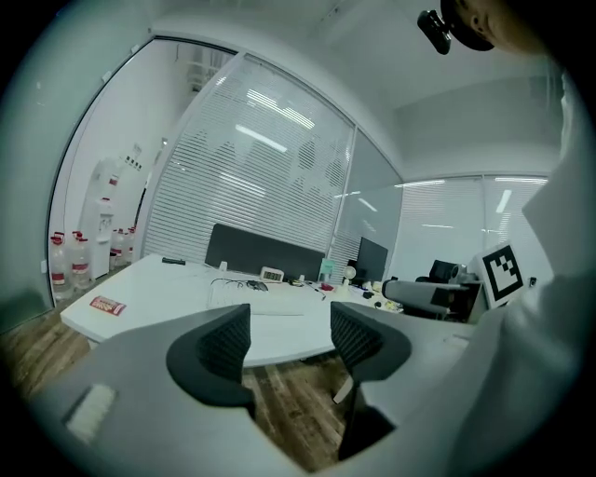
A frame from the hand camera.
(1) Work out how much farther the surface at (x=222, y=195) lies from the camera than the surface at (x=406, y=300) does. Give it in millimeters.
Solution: About 617 mm.
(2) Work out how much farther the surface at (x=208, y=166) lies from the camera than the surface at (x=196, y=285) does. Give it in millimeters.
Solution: About 200 mm.
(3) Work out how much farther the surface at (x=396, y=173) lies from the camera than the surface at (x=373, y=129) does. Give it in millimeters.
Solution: About 332 mm.
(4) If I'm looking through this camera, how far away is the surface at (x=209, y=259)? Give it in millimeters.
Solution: About 685 mm.
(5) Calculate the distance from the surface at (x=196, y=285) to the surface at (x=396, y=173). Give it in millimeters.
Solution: About 2525 mm.
